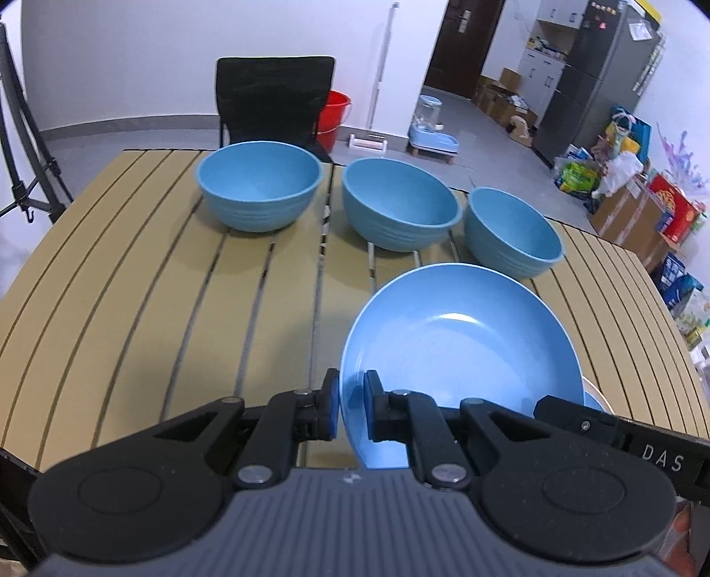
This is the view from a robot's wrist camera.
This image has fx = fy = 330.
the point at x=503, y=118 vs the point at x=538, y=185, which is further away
When the point at x=503, y=118 and the point at x=538, y=185 are compared by camera distance, the farther is the point at x=503, y=118.
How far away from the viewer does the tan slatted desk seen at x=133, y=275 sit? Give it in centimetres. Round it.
From the lens, the tan slatted desk seen at x=133, y=275 is about 31 cm away.
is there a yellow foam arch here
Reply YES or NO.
NO
